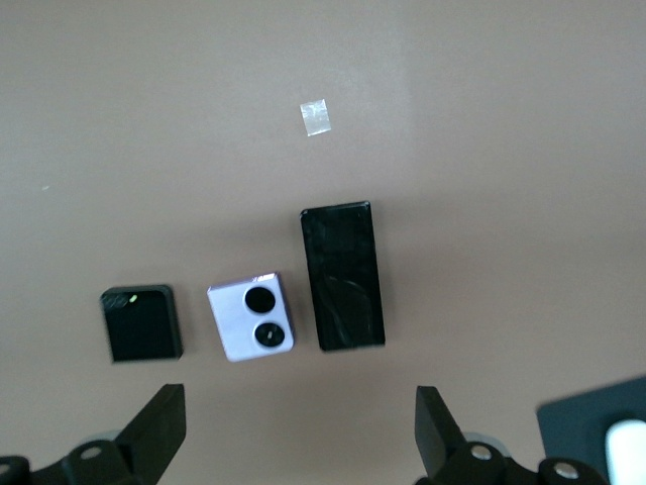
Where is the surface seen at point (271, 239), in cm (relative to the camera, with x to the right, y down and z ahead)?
(-5.8, -0.7, 41.3)

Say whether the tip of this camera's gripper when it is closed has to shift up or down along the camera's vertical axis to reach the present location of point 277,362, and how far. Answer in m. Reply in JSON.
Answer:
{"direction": "down", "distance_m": 0.068}

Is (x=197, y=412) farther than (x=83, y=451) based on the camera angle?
Yes

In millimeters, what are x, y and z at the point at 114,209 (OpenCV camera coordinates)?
(-219, -39, 403)

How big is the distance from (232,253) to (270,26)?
224mm

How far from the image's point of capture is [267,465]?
470 mm

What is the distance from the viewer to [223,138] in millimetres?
388

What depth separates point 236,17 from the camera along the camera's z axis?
0.361m

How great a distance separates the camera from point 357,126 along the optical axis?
386 millimetres

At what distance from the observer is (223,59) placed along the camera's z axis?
370 mm

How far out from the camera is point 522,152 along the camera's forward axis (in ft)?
1.286

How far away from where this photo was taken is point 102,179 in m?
0.395

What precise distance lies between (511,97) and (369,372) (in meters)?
0.324

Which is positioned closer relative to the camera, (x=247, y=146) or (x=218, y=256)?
(x=247, y=146)

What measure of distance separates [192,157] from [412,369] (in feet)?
1.086

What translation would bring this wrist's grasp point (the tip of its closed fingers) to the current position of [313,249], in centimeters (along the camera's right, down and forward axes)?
(-0.3, -6.0, 23.3)

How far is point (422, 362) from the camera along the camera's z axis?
1.454ft

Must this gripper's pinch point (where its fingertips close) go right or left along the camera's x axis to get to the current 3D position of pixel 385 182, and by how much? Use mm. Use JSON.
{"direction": "right", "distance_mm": 70}

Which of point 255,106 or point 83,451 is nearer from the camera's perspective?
point 83,451

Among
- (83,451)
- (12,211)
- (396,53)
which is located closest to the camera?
(83,451)

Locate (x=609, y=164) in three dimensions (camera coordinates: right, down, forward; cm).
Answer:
(28.8, -8.4, 39.5)

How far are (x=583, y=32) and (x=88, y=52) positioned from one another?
0.469m

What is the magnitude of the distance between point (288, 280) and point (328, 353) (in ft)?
0.314

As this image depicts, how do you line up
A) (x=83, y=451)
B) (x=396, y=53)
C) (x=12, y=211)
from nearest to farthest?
1. (x=83, y=451)
2. (x=396, y=53)
3. (x=12, y=211)

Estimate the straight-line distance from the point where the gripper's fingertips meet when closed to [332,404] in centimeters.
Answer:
31.4

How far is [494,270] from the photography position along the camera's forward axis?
0.419 meters

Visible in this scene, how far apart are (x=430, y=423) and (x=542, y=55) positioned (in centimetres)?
38.6
